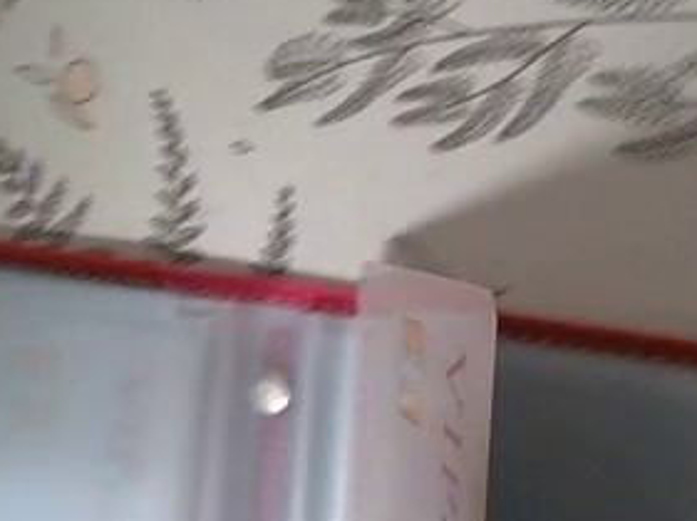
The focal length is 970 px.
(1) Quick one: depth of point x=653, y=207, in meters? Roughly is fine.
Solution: around 0.12 m
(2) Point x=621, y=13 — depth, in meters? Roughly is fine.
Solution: around 0.12 m
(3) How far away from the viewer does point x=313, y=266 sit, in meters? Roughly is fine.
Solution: around 0.14 m
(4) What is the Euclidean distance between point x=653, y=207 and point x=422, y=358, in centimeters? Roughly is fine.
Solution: around 4 cm
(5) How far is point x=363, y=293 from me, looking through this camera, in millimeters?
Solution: around 138 mm
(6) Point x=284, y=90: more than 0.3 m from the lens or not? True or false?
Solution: false
